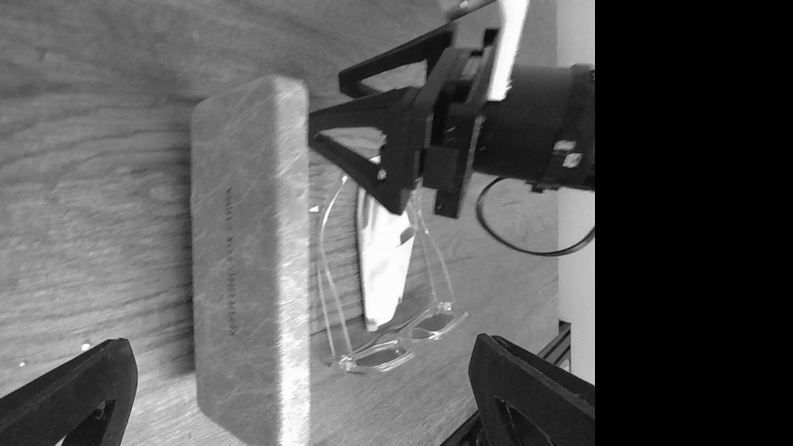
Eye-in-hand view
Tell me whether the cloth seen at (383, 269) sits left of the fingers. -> no
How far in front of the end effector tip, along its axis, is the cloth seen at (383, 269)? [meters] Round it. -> 0.20m
